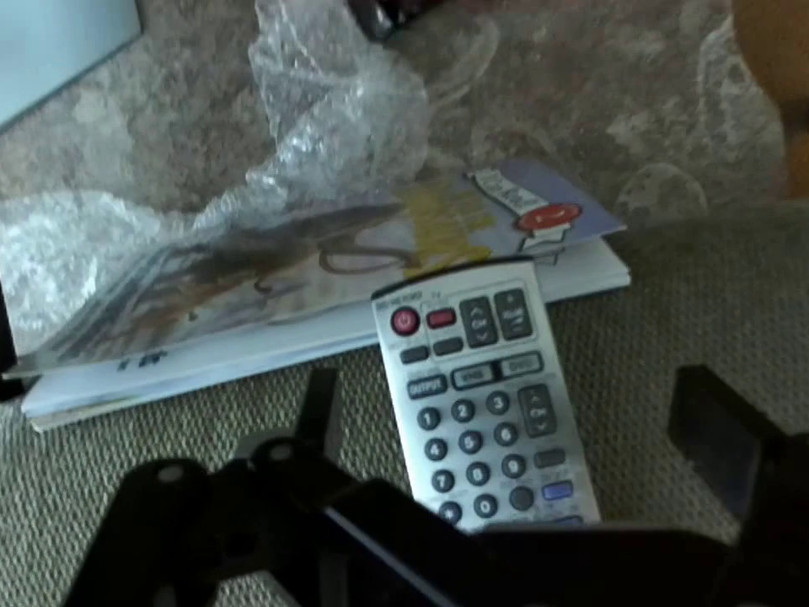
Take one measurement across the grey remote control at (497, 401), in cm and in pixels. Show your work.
Actual size ≈ 5.0 cm
Opposite edges: (398, 426), (565, 385)
Size in pixels = √((565 − 398)² + (426 − 385)²) = 172 px
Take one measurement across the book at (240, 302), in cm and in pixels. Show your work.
Actual size ≈ 23.5 cm
Opposite edges: (29, 355), (607, 212)
Size in pixels = √((607 − 29)² + (355 − 212)²) = 595 px
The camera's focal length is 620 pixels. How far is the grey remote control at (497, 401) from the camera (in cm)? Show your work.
Depth = focal length × actual size / size in pixels = 620 × 5.0 / 172 = 18.0 cm
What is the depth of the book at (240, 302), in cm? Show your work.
Depth = focal length × actual size / size in pixels = 620 × 23.5 / 595 = 24.5 cm
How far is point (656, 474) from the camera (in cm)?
18.5
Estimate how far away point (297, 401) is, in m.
0.221
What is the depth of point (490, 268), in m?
0.184
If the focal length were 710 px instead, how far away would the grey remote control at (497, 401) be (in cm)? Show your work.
Depth = focal length × actual size / size in pixels = 710 × 5.0 / 172 = 20.6 cm
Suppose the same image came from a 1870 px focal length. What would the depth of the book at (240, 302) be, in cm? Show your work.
Depth = focal length × actual size / size in pixels = 1870 × 23.5 / 595 = 73.9 cm
